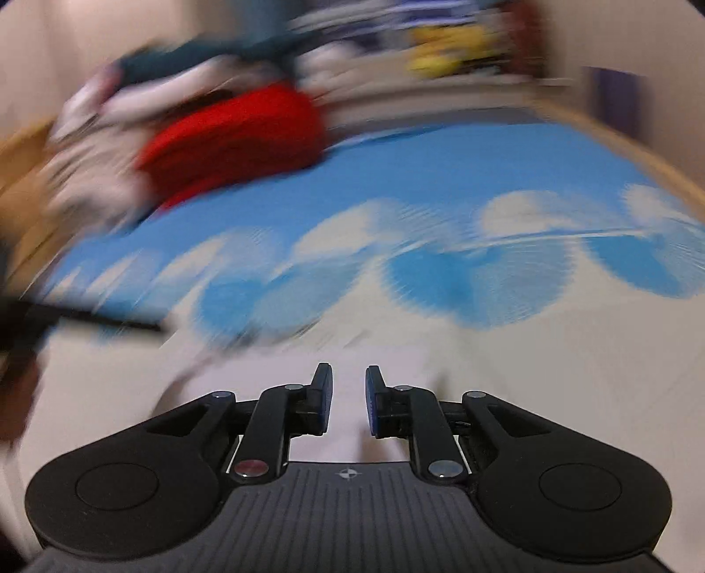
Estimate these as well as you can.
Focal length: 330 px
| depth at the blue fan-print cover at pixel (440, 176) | 62.3cm |
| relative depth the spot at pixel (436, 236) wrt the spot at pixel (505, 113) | -49.8cm |
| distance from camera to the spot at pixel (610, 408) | 20.5cm |
